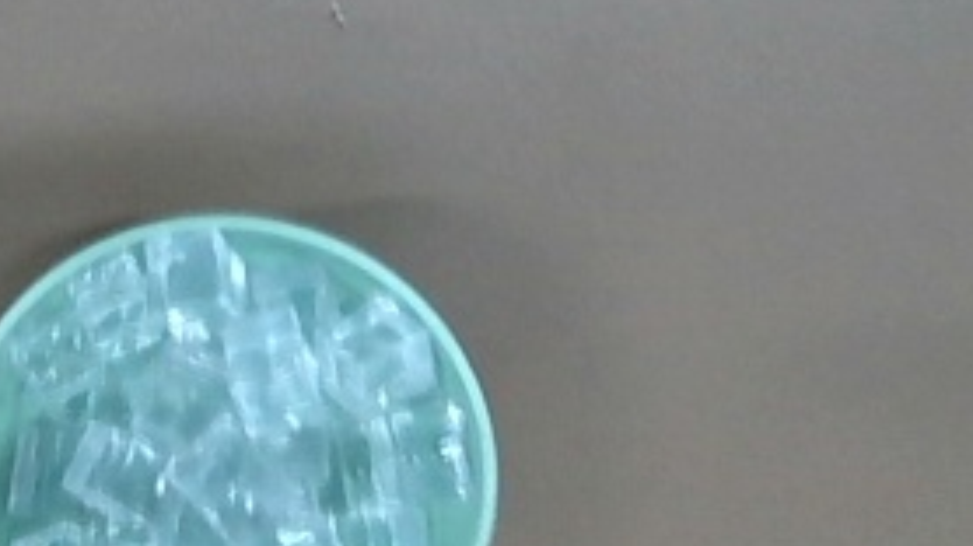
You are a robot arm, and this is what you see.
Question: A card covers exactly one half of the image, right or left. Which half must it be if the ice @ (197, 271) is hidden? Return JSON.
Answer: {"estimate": "left"}

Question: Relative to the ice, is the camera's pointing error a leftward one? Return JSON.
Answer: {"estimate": "no"}

